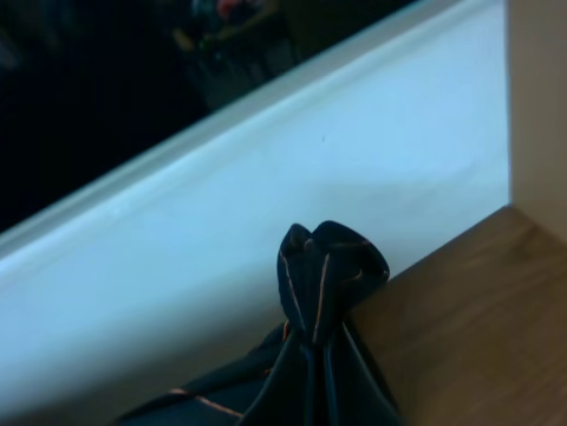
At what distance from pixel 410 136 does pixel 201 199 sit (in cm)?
27.8

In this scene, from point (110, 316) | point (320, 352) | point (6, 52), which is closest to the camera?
point (320, 352)

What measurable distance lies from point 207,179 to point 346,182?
0.587 ft

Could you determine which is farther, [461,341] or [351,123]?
[461,341]

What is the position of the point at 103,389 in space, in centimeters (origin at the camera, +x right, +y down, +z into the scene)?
(-25.2, 24.9, 56.1)

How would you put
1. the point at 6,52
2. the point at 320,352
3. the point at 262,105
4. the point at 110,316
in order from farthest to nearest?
1. the point at 6,52
2. the point at 110,316
3. the point at 262,105
4. the point at 320,352

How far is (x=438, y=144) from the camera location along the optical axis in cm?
51.5

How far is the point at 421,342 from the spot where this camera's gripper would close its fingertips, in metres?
0.515

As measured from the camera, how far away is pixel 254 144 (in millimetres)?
434

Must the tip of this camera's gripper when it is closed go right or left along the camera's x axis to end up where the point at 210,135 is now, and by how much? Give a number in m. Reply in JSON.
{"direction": "left", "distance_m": 0.087}

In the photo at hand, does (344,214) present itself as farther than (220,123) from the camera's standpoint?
Yes

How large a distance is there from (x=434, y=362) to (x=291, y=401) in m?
0.534

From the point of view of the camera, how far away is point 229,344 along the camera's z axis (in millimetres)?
593

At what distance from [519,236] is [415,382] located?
295 millimetres

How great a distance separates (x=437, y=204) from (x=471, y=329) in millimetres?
190

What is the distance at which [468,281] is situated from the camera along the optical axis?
58.0 centimetres

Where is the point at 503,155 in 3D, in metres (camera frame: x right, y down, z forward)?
(0.344, -0.090, 0.567)

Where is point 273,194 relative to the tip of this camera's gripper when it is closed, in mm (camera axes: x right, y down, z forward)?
(-19, -57, 380)

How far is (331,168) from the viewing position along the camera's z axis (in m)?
0.480

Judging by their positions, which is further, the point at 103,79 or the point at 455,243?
the point at 455,243

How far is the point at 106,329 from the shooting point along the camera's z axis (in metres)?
0.504

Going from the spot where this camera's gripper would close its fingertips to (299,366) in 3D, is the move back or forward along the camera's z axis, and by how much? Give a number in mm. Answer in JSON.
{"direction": "back", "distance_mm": 23}

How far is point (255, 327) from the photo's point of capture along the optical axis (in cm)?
59.1

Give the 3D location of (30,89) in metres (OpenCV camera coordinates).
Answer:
(-0.362, -0.178, 0.579)

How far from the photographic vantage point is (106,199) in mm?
428

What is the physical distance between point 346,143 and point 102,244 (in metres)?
0.304

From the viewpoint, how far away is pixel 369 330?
0.593 m
